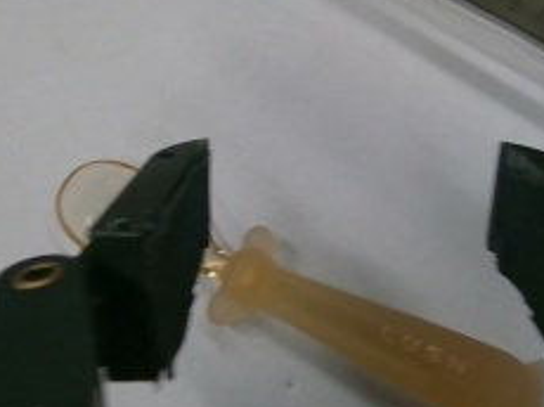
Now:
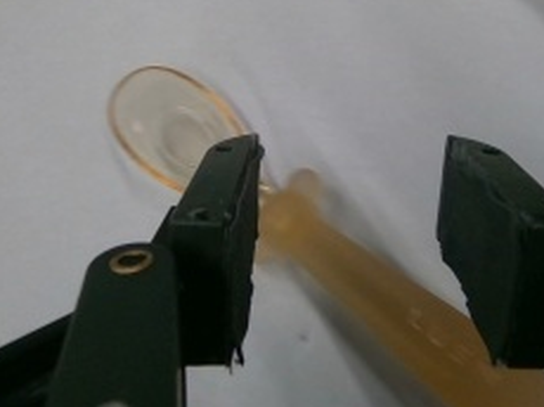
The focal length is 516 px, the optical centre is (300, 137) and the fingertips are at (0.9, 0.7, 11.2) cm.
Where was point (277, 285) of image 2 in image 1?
[254, 341]
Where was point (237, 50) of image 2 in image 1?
[171, 133]
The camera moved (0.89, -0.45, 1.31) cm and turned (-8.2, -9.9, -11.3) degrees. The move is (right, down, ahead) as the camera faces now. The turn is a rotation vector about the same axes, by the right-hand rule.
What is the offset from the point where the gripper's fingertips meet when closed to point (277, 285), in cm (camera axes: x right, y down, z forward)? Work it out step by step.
Same point in image 1: (254, 341)
Lens distortion: small
With the camera's turn undone = (254, 341) rotated by (8.2, 9.9, 11.3) degrees = (313, 255)
Shift in x = 313 - 277 = 36 px
Pixels from centre = 313 - 300 = 13 px
Depth = (focal length * move right - pixels from centre * move ahead) / shift = (516 * 0.89 - 13 * 1.31) / 36 = (459.24 - 17.03) / 36 = 442.21 / 36 = 12.3 cm
Right of the camera = (x - centre x) * depth / focal length = (277 - 300) * 12.3 / 516 = -0.5 cm
Down from the camera = (y - centre y) * depth / focal length = (285 - 137) * 12.3 / 516 = 3.5 cm
Offset = (right, down, depth) - fingertips = (-0.5, 3.5, 12.3) - (0.9, 0.7, 11.2) = (-1.4, 2.8, 1.1) cm
Between the fingers? no
